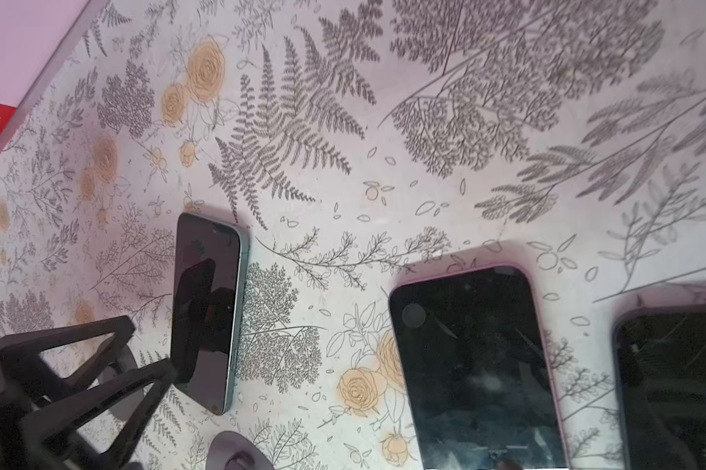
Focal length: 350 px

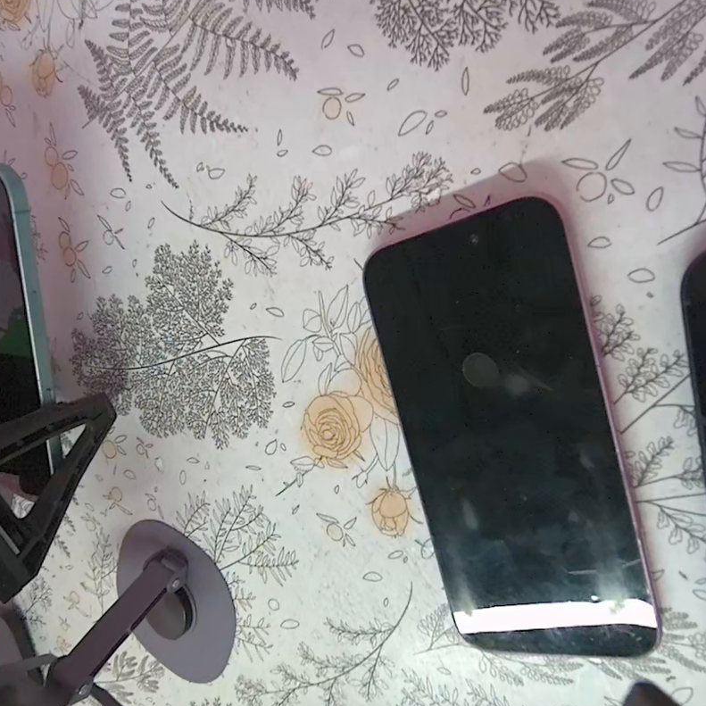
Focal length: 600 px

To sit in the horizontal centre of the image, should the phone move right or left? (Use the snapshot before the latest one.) right
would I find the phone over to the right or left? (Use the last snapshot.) right
